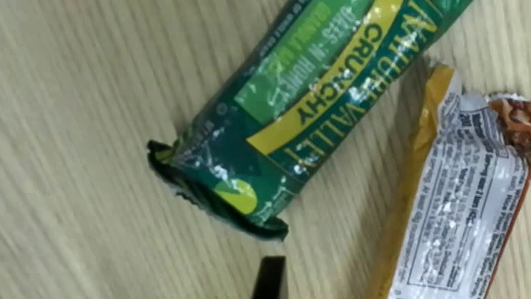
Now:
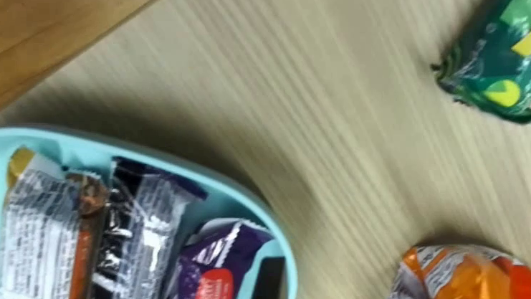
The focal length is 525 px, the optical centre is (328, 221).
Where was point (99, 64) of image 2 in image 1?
out of view
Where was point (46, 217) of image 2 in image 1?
out of view
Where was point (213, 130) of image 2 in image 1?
out of view
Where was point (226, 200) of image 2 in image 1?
out of view
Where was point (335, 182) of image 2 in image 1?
[24, 273]
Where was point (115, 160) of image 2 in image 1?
out of view
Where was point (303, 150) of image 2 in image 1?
out of view
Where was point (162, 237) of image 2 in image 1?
out of view
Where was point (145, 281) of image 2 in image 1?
out of view
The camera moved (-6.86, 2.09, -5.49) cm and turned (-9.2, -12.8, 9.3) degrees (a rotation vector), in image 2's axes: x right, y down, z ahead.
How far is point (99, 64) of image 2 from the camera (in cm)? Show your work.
Match in image 1: out of view, so can't triangulate
Depth ≈ 24.2 cm
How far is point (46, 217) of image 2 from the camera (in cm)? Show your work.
Match in image 1: out of view, so can't triangulate
Depth ≈ 24.4 cm
